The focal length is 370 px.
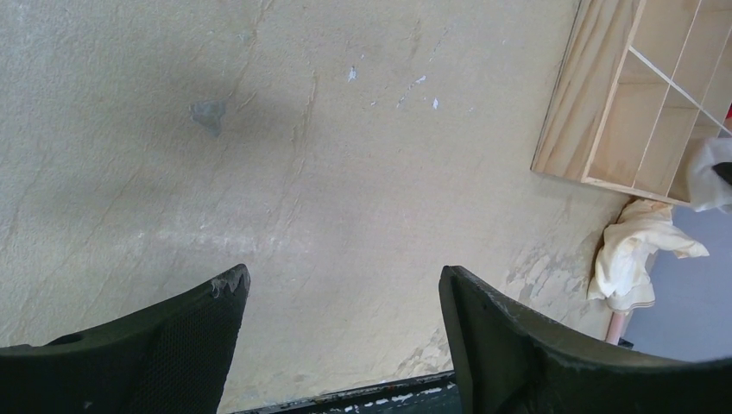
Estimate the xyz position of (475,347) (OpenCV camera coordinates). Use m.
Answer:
(0.033, 0.044, 0.118)

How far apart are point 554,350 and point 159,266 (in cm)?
18.5

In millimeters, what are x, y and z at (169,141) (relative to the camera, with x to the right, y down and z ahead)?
(-96, -33, 174)

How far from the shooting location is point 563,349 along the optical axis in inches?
2.82

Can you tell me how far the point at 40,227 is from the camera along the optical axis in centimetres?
15.6

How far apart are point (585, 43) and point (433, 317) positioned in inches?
10.75

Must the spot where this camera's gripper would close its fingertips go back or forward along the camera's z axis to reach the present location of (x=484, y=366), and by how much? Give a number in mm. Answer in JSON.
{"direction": "back", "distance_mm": 39}

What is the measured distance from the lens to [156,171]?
6.88 inches

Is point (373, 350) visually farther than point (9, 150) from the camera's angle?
Yes

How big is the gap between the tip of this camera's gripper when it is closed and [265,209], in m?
0.086

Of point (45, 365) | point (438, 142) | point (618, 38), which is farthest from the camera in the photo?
point (618, 38)

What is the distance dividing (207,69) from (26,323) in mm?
140

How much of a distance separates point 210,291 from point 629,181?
41.7cm

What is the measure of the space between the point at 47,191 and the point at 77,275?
4.1cm

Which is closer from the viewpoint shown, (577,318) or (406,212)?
(406,212)

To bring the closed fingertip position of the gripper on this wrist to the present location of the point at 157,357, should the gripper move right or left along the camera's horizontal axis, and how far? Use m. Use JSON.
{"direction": "left", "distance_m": 0.042}

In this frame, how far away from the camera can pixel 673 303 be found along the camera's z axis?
2.134ft

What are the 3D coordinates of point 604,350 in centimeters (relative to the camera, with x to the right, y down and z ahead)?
(4.6, 2.7, 7.2)

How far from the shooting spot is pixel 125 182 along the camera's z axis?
0.554 feet

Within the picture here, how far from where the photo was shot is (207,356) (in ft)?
0.363

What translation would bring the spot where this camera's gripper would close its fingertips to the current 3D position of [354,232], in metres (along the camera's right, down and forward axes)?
(-0.004, -0.010, 0.105)

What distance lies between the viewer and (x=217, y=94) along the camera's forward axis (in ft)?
0.592

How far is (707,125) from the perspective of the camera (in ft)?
1.551

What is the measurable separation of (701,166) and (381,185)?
0.467m

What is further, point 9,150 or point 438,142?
point 438,142

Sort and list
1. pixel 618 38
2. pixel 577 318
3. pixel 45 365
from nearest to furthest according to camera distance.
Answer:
1. pixel 45 365
2. pixel 618 38
3. pixel 577 318

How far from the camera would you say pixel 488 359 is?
0.349 ft
